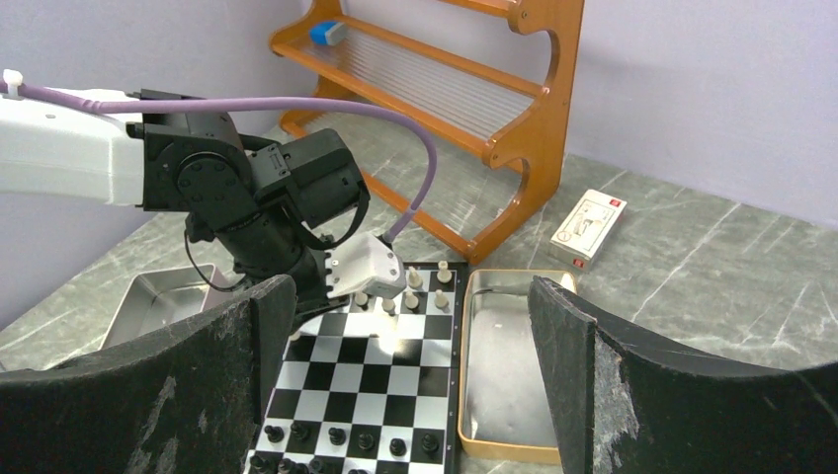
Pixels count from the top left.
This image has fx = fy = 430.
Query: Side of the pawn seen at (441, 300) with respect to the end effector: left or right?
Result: right
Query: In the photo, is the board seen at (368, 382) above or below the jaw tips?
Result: Below.
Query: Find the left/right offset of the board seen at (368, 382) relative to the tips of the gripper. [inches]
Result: left 2.3
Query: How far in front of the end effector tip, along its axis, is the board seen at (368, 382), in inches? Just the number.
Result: 3.6
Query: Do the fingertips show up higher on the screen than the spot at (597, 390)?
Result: Yes.
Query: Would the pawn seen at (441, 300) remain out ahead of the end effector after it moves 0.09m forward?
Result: Yes.
